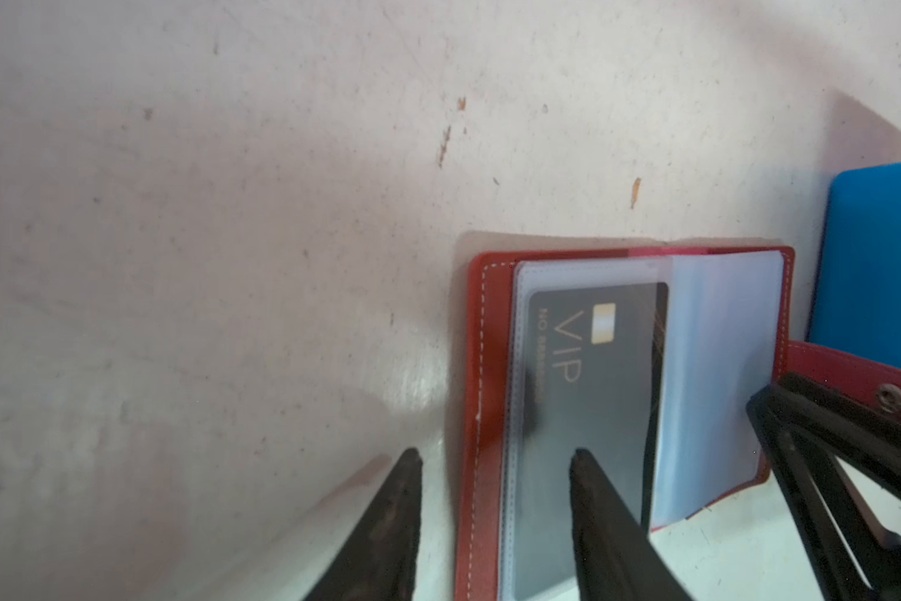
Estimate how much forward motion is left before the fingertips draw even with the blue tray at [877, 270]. In the gripper's forward direction, the gap from the tips to the blue tray at [877, 270] measures 8.5cm.
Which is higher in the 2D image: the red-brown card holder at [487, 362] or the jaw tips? In the 2D image, the red-brown card holder at [487, 362] appears higher than the jaw tips.
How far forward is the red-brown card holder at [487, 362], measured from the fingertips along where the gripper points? To be level with the red-brown card holder at [487, 362], the gripper must still advance 1.8cm.
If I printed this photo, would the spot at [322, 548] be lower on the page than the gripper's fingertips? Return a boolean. True.
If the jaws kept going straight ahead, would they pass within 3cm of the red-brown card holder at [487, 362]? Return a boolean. True
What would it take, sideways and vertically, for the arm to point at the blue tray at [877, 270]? In the plane normal to the approach direction, the tool must move to align with the blue tray at [877, 270] by 16.6cm to the right and 0.4cm up.
